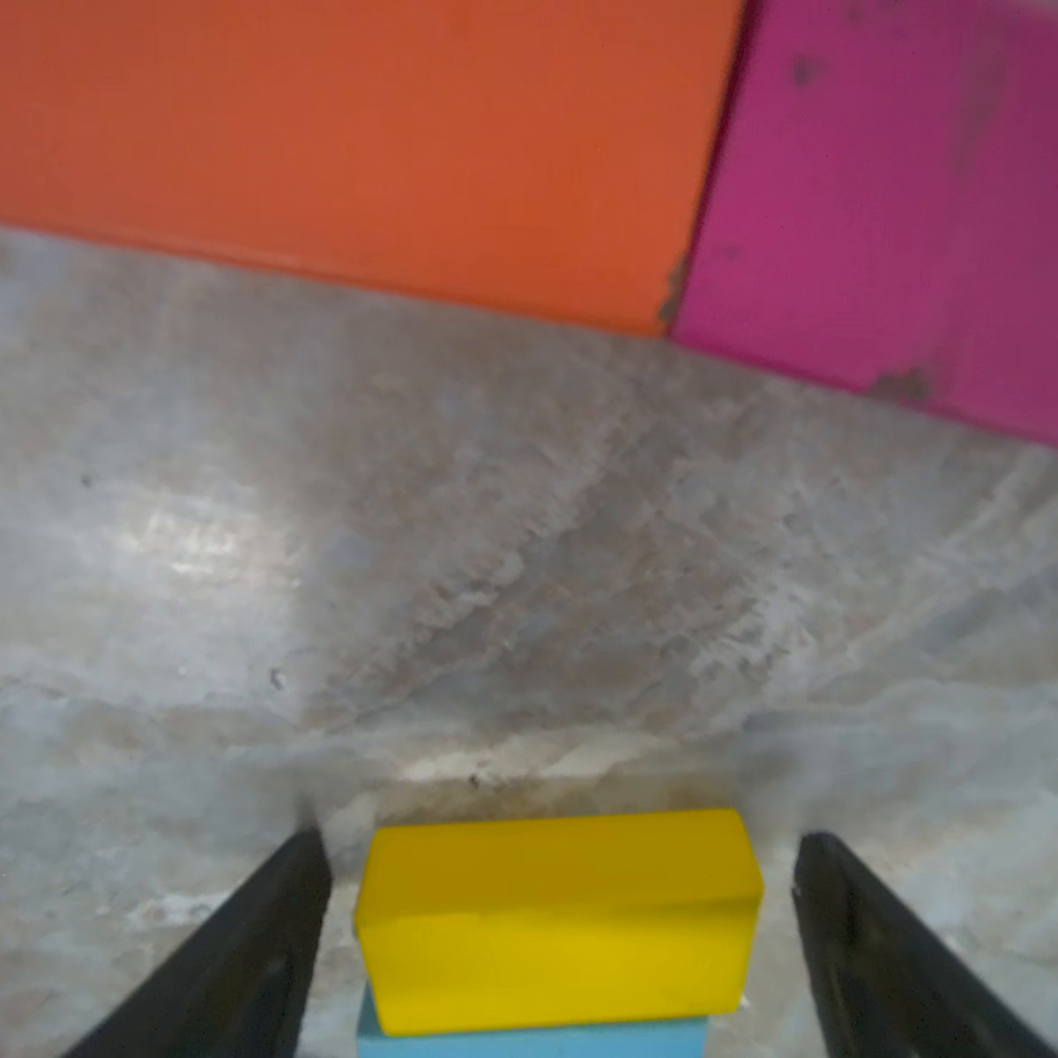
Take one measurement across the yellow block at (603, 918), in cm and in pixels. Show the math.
Actual span ≈ 5.5 cm
Endpoints: (357, 933), (756, 910)
Span in the image = √((756 − 357)² + (933 − 910)²) = 400 px
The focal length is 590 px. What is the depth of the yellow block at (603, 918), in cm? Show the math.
Distance = focal length × actual span ÷ span in the image = 590 × 5.5 ÷ 400 = 8.1 cm
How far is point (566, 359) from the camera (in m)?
0.068
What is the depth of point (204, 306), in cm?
6.3
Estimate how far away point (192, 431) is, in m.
0.068
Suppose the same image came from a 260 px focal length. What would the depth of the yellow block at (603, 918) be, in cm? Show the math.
Distance = focal length × actual span ÷ span in the image = 260 × 5.5 ÷ 400 = 3.6 cm
